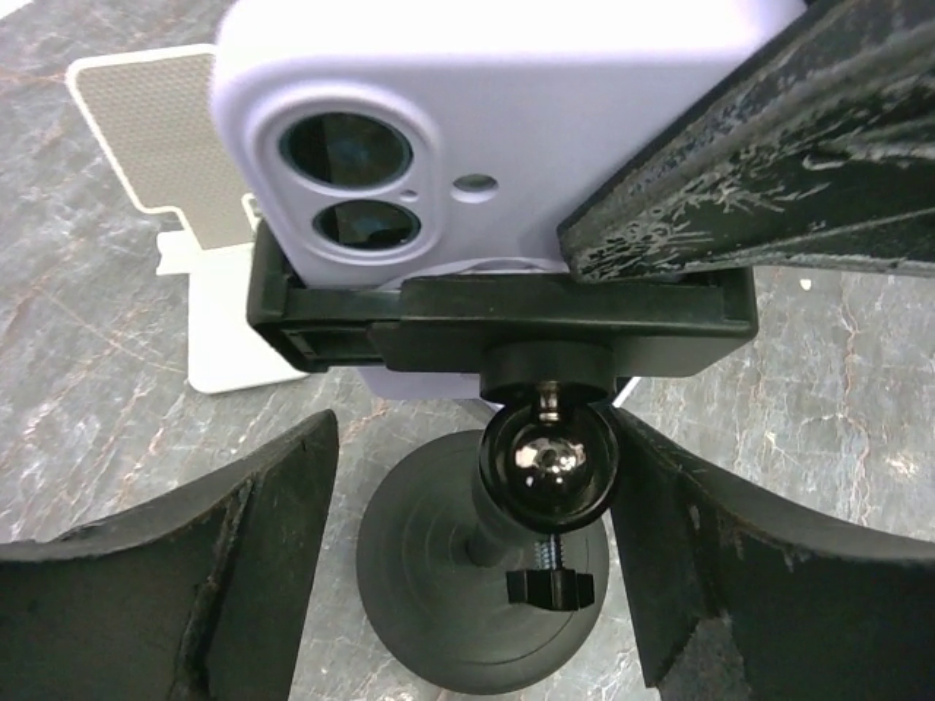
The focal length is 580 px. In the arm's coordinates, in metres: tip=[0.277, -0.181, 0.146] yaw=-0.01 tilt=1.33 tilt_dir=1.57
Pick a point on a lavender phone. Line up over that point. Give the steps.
Lavender phone: pixel (482, 133)
Spot straight below the gripper: (469, 424)
Error right in the picture: about 0.005 m
Error up in the picture: about 0.005 m
Picture right, in the arm's axes = (cos(yaw), sin(yaw)) = (cos(-0.01), sin(-0.01)) = (1.000, -0.010)
Picture up, in the arm's axes = (-sin(yaw), cos(yaw)) = (0.010, 1.000)
Move = error right * picture right + error up * picture up = 0.005 * (1.000, -0.010) + 0.005 * (0.010, 1.000) = (0.005, 0.005) m
Goal = tip + move = (0.277, -0.181) + (0.005, 0.005) = (0.282, -0.176) m
Distance to move = sqrt(0.005^2 + 0.005^2) = 0.007 m
Lined up before moving (within 0.02 m)? 0.007 < 0.02, so yes
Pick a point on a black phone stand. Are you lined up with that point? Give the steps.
Black phone stand: pixel (482, 614)
Spot straight below the gripper: (469, 424)
Error right in the picture: about 0.001 m
Error up in the picture: about -0.043 m
Picture right, in the arm's axes = (cos(yaw), sin(yaw)) = (cos(-0.01), sin(-0.01)) = (1.000, -0.010)
Picture up, in the arm's axes = (-sin(yaw), cos(yaw)) = (0.010, 1.000)
Move = error right * picture right + error up * picture up = 0.001 * (1.000, -0.010) + (-0.043) * (0.010, 1.000) = (0.001, -0.043) m
Goal = tip + move = (0.277, -0.181) + (0.001, -0.043) = (0.278, -0.224) m
Distance to move = sqrt(0.001^2 + (-0.043)^2) = 0.043 m
Lined up (within 0.02 m)? 0.043 >= 0.02, so no
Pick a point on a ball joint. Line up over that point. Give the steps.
Ball joint: pixel (548, 460)
Spot straight below the gripper: (469, 424)
Error right in the picture: about 0.016 m
Error up in the picture: about -0.021 m
Picture right, in the arm's axes = (cos(yaw), sin(yaw)) = (cos(-0.01), sin(-0.01)) = (1.000, -0.010)
Picture up, in the arm's axes = (-sin(yaw), cos(yaw)) = (0.010, 1.000)
Move = error right * picture right + error up * picture up = 0.016 * (1.000, -0.010) + (-0.021) * (0.010, 1.000) = (0.016, -0.021) m
Goal = tip + move = (0.277, -0.181) + (0.016, -0.021) = (0.293, -0.202) m
Distance to move = sqrt(0.016^2 + (-0.021)^2) = 0.026 m
Lined up before moving (within 0.02 m)? 0.026 >= 0.02, so no
